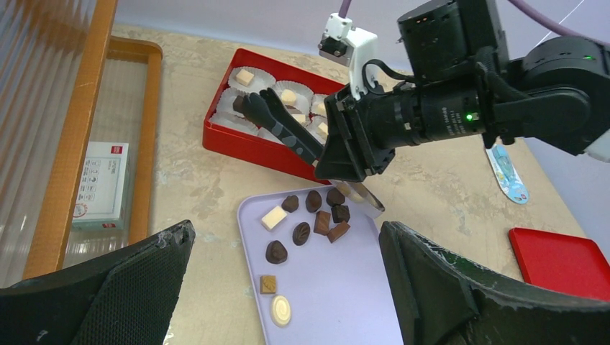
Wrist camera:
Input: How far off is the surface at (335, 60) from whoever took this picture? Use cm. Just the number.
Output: 31.0
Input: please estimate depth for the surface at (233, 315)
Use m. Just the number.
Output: 0.387
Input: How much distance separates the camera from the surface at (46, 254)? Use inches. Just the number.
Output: 8.9
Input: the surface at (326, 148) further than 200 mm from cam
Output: Yes.
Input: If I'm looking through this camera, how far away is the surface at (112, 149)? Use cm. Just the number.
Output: 39.4
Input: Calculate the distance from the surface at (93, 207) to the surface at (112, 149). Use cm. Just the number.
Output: 8.1
